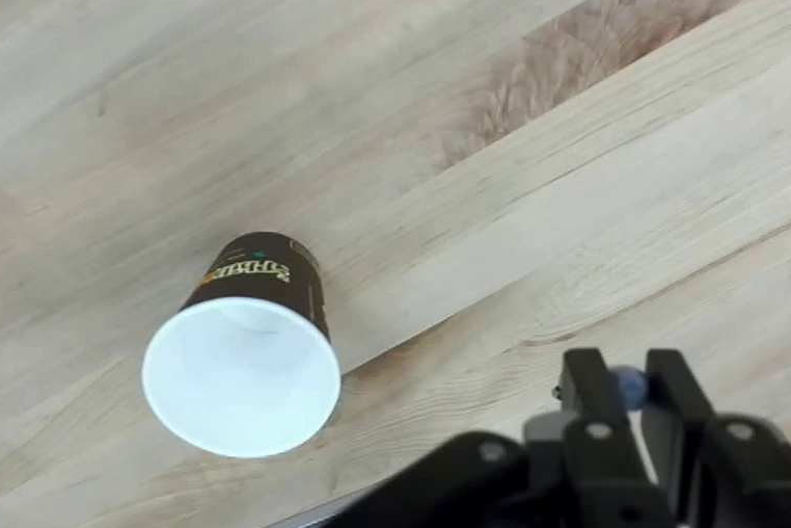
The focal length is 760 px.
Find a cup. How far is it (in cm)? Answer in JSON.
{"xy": [244, 373], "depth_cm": 38.2}
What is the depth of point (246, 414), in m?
0.38
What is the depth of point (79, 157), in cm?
39.7
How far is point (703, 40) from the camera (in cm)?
41.7
